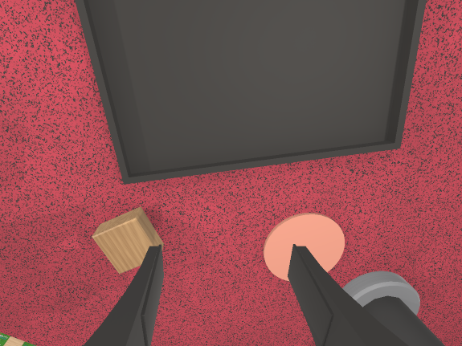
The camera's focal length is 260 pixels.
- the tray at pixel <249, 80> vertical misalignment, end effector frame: Up: 6.6cm
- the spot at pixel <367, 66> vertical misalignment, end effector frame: Up: 7.7cm
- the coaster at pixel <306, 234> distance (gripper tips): 18.7cm
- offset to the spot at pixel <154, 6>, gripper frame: Left: 4.5cm; up: 11.6cm; forward: 14.1cm
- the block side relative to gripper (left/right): Left
